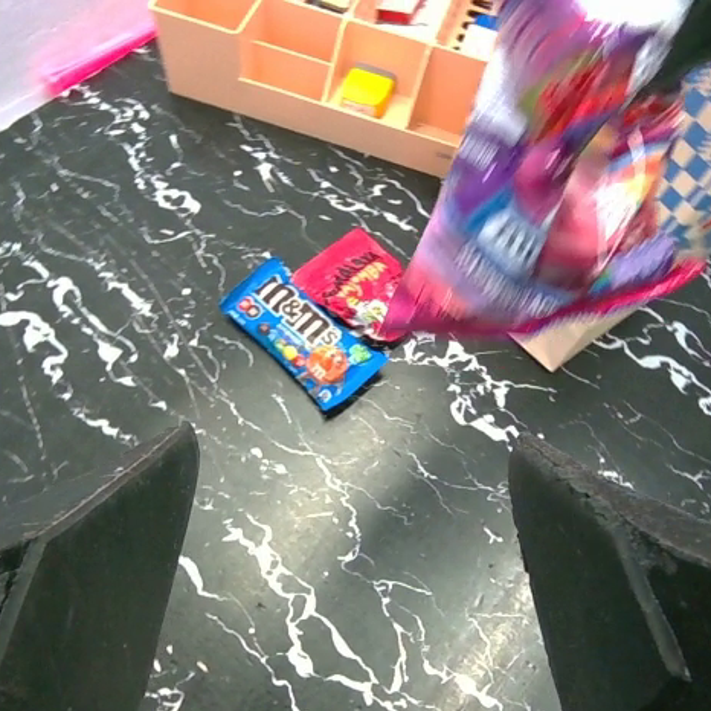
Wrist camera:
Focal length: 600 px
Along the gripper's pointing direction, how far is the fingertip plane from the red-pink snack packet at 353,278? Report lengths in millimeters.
I'd say 305 mm.
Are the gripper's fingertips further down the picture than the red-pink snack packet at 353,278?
Yes.
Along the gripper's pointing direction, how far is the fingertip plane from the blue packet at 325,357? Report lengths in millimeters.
I'd say 225 mm.
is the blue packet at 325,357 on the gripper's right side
No
